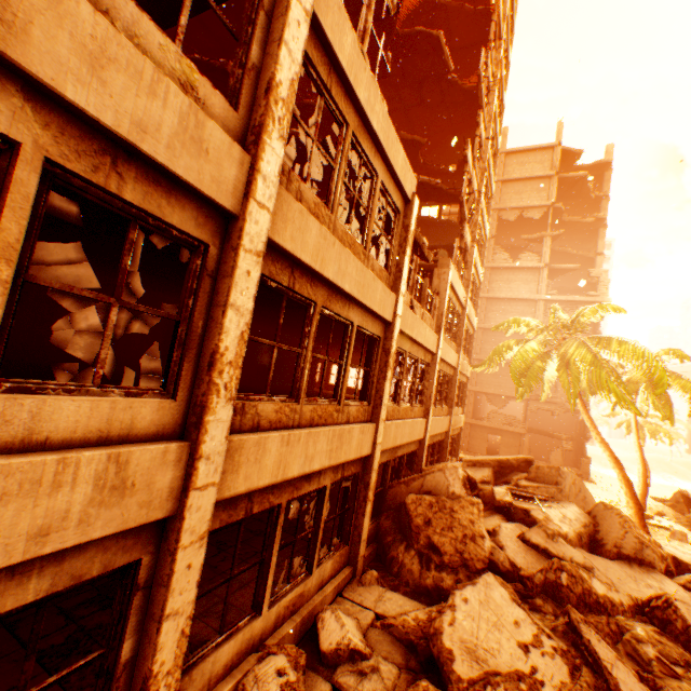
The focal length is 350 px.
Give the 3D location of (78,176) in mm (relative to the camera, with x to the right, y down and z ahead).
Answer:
(-1884, -1191, 2436)

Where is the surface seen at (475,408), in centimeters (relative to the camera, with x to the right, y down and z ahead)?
(1439, 699, 3822)

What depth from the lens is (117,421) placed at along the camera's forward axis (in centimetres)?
284

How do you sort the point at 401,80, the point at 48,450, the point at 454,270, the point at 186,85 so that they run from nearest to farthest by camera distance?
the point at 48,450
the point at 186,85
the point at 454,270
the point at 401,80

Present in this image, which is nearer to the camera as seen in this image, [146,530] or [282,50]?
[146,530]

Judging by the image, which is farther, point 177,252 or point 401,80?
point 401,80

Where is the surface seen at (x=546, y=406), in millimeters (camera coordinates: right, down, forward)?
(17949, 5438, 30797)

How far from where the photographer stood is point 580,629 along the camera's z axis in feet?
17.2

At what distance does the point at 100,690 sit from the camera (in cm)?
303

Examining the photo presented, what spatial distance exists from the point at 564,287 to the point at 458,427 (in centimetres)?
2721

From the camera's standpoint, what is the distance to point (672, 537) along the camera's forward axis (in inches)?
563

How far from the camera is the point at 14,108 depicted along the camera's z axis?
210 centimetres

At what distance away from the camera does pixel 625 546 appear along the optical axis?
8984 millimetres

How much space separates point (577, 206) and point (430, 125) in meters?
25.5

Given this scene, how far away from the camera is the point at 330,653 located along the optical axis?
5.24 m

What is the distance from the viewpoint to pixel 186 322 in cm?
338

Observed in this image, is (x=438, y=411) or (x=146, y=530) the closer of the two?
(x=146, y=530)

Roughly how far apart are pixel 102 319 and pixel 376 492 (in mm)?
9033

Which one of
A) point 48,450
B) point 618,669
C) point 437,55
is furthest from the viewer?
point 437,55

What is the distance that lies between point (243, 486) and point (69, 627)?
3.38m

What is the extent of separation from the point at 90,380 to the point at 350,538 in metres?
6.53

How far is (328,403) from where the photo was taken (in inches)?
241

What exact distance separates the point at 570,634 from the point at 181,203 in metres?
7.87
